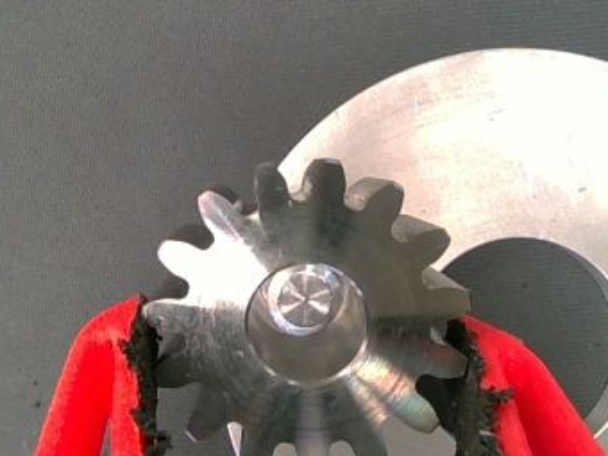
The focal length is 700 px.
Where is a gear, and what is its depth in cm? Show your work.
Location: (306, 319)
Edges: (164, 356), (455, 283)
Size in the image = sqrt((455 - 164)^2 + (356 - 283)^2) = 300 px
True size: about 3.9 cm
Distance = focal length * true size / size in the image = 700 * 3.9 / 300 = 9.1 cm
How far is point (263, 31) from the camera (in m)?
0.165
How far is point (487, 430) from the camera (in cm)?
7.7
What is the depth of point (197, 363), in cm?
8.8
